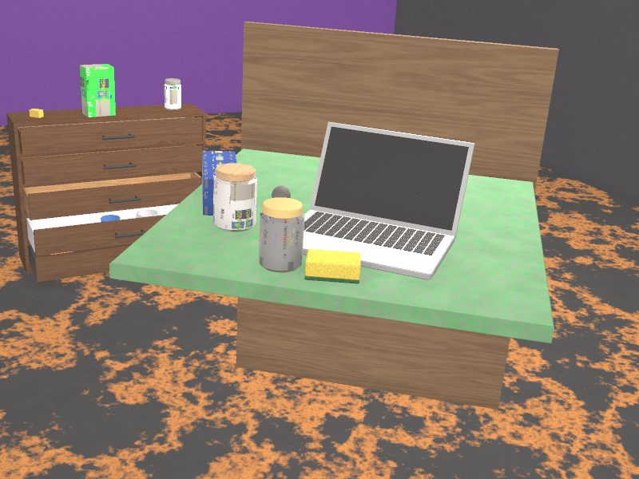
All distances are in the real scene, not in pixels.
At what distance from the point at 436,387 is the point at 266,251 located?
1.040 metres

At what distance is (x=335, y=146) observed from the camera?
5.275 feet

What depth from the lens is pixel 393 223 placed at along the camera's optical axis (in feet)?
5.104

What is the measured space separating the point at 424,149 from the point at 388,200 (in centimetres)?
12.2

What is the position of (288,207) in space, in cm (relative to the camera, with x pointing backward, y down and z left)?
(-131.7, -5.4, 5.1)

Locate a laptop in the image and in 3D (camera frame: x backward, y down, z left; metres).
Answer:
(388, 198), at (-1.563, -0.081, -0.136)

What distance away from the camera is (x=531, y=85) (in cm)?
186.2

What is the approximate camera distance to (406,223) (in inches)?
60.93

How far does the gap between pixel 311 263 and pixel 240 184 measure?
249 mm

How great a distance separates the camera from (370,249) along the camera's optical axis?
4.696 feet

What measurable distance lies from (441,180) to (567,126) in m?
3.013

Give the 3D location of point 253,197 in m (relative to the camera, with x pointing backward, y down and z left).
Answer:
(-1.496, -0.079, 0.124)

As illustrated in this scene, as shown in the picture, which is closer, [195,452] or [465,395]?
[195,452]

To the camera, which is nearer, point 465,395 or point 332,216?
point 332,216

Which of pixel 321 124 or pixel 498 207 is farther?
pixel 321 124

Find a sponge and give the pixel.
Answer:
[333,266]

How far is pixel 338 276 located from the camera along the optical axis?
131.6 cm

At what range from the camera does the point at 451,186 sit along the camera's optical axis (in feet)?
5.017

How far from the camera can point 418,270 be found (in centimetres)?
135.8
